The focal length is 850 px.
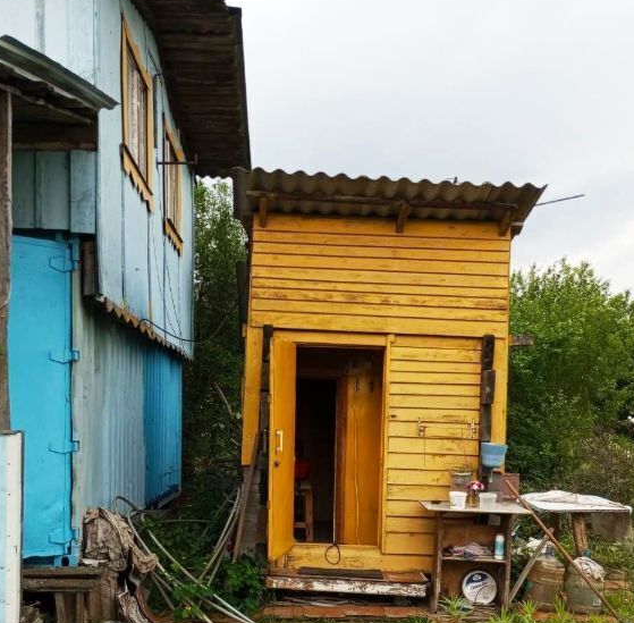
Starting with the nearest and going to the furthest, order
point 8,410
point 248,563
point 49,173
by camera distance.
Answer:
point 8,410 → point 49,173 → point 248,563

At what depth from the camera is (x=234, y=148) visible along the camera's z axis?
45.9 feet

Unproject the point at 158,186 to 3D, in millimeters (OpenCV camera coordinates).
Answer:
(-1978, -1554, 10491)

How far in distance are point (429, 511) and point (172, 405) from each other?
20.5 feet

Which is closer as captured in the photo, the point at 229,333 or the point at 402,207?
the point at 402,207

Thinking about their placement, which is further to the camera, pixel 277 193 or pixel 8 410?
pixel 277 193

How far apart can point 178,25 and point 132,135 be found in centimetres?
161

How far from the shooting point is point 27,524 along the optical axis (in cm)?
646

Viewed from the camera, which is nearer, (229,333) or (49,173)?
(49,173)

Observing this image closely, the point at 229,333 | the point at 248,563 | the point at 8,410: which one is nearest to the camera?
the point at 8,410

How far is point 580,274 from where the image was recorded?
24.8 metres

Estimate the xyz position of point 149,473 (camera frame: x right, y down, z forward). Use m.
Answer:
(-2.14, 2.06, 10.78)

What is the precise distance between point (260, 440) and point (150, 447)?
3195 millimetres

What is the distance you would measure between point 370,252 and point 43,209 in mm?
3184

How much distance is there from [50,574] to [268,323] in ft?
9.87

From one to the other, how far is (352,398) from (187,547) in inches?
101

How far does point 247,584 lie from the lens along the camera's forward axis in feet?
25.1

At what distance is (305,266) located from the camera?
27.1ft

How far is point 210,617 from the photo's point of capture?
734 centimetres

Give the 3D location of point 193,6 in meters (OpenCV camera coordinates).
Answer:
(-1.29, -3.19, 8.78)

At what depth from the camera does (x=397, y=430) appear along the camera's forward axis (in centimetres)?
826

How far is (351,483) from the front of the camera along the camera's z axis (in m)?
9.74

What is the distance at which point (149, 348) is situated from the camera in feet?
35.2
